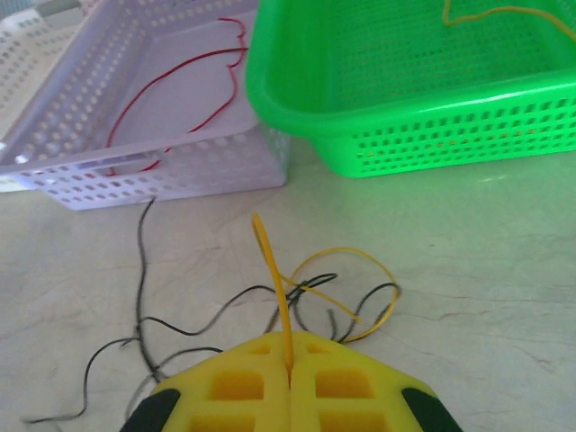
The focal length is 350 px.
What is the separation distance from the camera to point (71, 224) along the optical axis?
0.36 metres

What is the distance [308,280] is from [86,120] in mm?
320

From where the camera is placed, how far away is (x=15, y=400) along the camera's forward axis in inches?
10.59

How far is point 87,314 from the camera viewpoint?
0.958 feet

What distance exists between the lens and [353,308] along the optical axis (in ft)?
0.76

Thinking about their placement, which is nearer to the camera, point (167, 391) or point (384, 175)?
point (167, 391)

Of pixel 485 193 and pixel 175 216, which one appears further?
pixel 175 216

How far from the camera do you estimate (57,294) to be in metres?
0.32

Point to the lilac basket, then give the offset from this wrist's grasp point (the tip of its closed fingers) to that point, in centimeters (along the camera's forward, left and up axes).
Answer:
(181,175), offset (19.8, 8.6, 6.9)

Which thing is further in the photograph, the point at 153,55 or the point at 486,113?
the point at 153,55

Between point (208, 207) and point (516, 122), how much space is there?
236 millimetres

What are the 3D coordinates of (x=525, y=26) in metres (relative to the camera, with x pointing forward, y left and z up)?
(0.309, -0.213, 0.168)

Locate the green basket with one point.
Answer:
(432,126)

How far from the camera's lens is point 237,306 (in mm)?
256

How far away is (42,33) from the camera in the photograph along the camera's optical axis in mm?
538

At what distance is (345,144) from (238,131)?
2.74 inches

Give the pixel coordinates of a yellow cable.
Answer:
[272,265]

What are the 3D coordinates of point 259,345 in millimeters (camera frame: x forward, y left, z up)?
(82, 6, -30)

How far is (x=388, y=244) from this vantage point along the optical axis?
0.25 m
